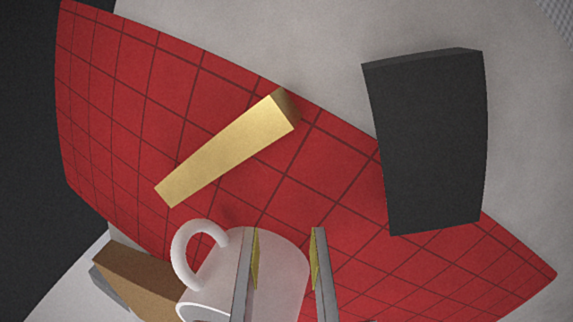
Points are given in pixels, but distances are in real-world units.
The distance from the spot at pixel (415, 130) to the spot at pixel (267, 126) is 0.07 metres.
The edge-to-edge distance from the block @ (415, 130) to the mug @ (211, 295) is 0.08 metres.
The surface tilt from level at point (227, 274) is 90 deg.
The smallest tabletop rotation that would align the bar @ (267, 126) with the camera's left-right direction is 37 deg.
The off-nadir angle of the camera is 32 deg.
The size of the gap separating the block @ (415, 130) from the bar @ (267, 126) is 0.04 metres.
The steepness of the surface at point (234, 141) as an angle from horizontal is 0 deg.
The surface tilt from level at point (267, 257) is 90 deg.
